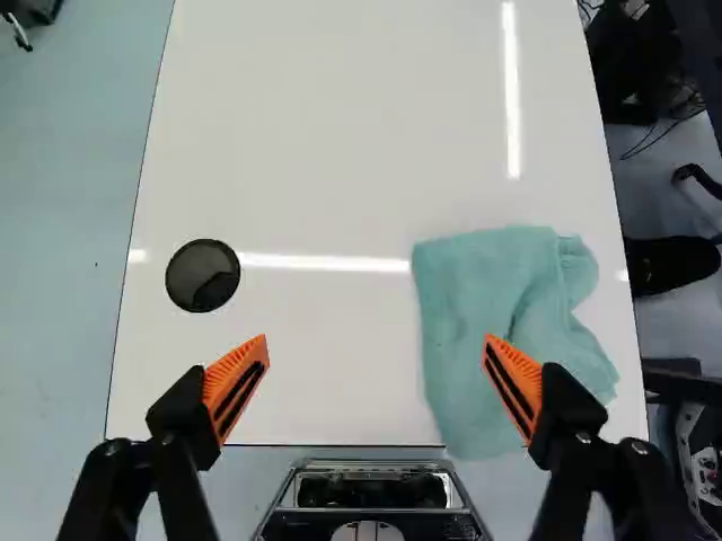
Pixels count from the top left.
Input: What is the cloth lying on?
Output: The cloth is lying on the white table.
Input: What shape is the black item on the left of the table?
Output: It is round.
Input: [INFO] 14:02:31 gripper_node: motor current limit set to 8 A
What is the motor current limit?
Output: 8 A
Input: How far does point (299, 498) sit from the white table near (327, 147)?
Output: 41.5 inches
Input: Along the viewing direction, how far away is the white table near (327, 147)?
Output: 13.7 inches
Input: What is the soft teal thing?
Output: A cloth or towel.
